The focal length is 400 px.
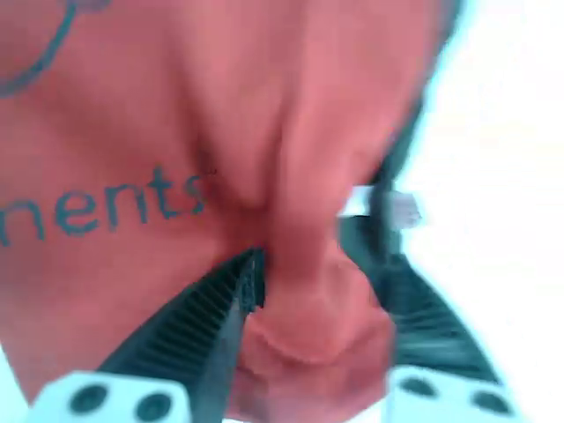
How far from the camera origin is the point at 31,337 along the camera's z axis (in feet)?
0.424

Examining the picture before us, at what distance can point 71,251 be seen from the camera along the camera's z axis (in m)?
0.126

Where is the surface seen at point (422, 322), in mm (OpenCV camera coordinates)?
(33, 28, 99)

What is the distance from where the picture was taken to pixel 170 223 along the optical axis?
13.2 cm

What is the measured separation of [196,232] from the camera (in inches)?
5.32

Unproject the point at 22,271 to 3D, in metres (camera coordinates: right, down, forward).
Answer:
(-0.083, 0.019, 0.124)

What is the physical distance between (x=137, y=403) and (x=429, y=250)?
0.530 feet

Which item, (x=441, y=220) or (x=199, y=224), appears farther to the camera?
(x=441, y=220)

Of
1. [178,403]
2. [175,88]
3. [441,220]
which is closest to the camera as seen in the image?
[178,403]

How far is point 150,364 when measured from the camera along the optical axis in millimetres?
85

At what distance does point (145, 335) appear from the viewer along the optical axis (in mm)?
92

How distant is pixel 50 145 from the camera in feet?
0.388

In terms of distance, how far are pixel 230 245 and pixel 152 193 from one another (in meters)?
0.031

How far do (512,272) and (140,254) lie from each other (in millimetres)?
188

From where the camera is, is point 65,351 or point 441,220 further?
point 441,220

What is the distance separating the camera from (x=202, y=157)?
0.128m

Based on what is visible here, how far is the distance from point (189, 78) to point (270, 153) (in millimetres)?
33

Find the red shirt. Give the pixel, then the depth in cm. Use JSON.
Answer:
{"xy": [177, 132], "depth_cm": 12.5}
